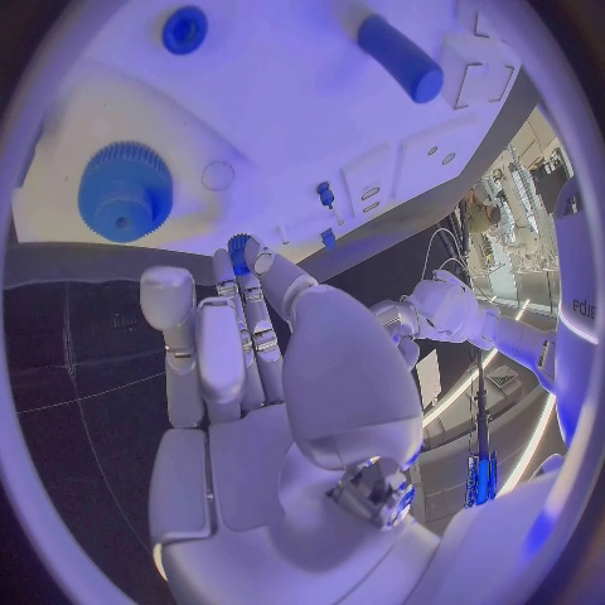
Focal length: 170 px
What's the camera depth reading for point (x=354, y=226)? No need to be exact.
Answer: 28 cm
Distance of point (x=419, y=167) from the lens? No need to be exact.
Answer: 15 cm
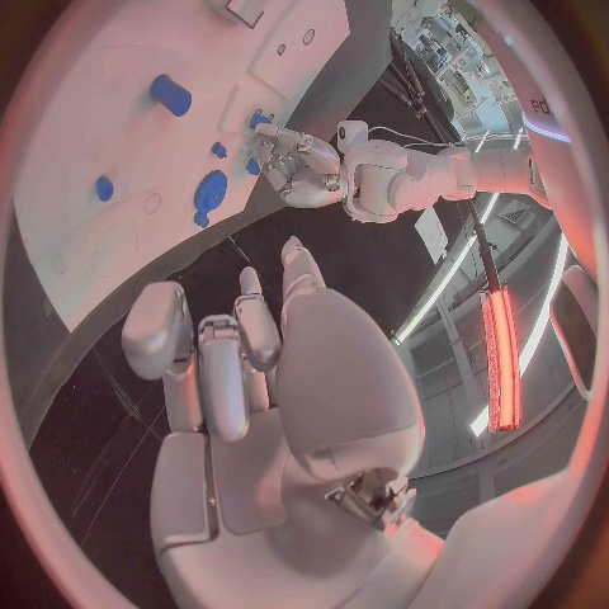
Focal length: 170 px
What's the camera depth reading for point (x=377, y=245)? No need to be exact.
Answer: 96 cm
Distance of the disc at (x=207, y=192) from the lens? No need to be exact.
Answer: 21 cm
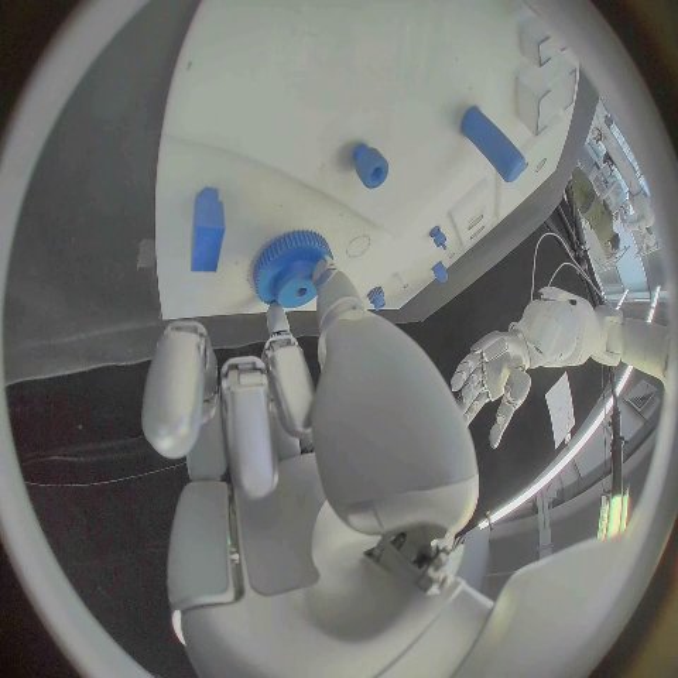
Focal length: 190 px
What's the camera depth reading for the blue gear at (x=290, y=267)? No need to be exact.
Answer: 12 cm
Distance of point (x=301, y=147) from the lens? No need to be exact.
Answer: 6 cm
